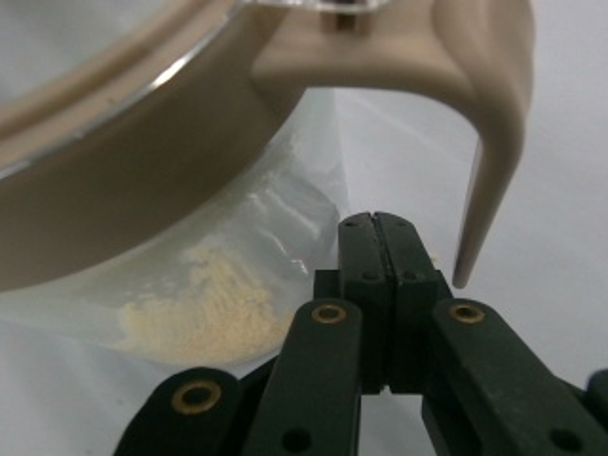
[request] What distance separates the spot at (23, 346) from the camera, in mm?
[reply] It's 129 millimeters away.
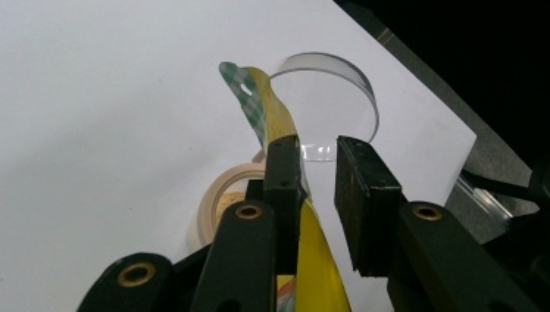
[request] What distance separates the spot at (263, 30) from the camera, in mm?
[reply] It's 400 millimeters away.
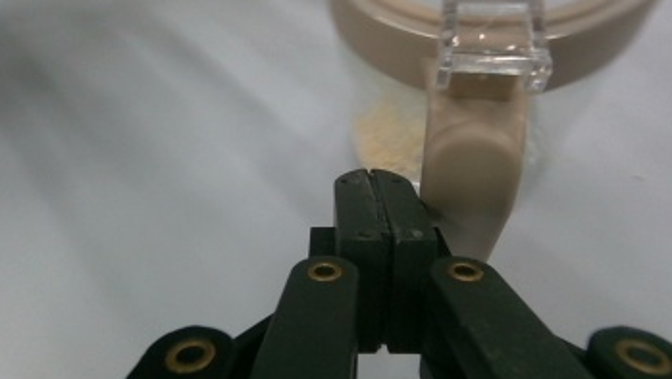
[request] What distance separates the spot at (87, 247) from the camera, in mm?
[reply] It's 178 millimeters away.
